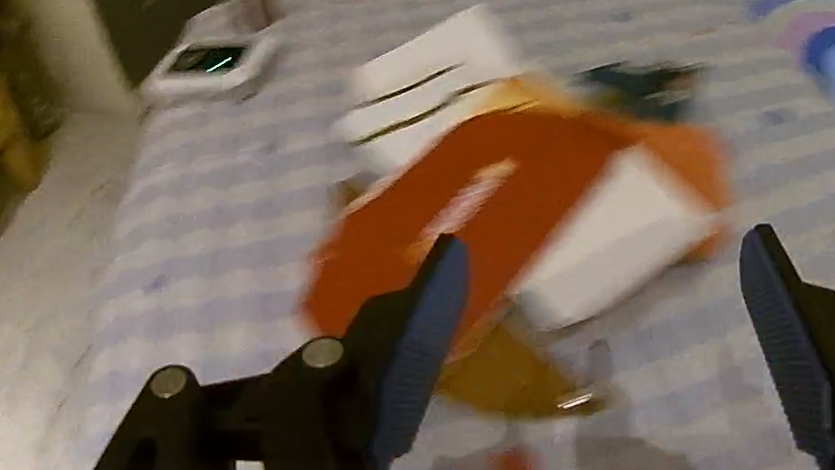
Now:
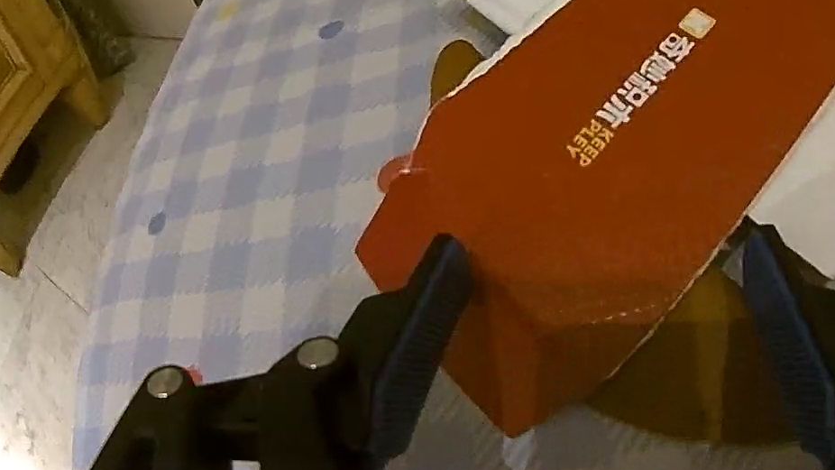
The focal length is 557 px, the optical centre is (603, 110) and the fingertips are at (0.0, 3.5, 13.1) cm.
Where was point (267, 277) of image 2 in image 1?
[238, 321]
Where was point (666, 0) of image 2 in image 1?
[483, 153]
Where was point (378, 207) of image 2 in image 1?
[307, 279]
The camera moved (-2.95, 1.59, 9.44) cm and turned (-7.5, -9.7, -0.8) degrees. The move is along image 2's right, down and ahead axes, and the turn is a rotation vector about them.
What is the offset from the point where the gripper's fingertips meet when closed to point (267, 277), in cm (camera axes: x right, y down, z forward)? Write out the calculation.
Same point in image 1: (238, 321)
Lens distortion: too large to triangulate
Estimated depth ≈ 13.3 cm
Right of the camera ≈ -9.6 cm
Down from the camera ≈ 4.8 cm
From the fingertips = (right, down, depth) − fingertips = (-9.6, 4.8, 13.3) − (0.0, 3.5, 13.1) = (-9.6, 1.3, 0.2) cm
Would closing now pinch that exact spot? no
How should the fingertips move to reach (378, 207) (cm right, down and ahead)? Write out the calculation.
Same point in image 1: (307, 279)
Lens distortion: too large to triangulate
Estimated depth ≈ 14.9 cm
Right of the camera ≈ -6.5 cm
Down from the camera ≈ 2.8 cm
From the fingertips = (right, down, depth) − fingertips = (-6.5, 2.8, 14.9) − (0.0, 3.5, 13.1) = (-6.5, -0.7, 1.8) cm
Would closing now pinch that exact spot? no
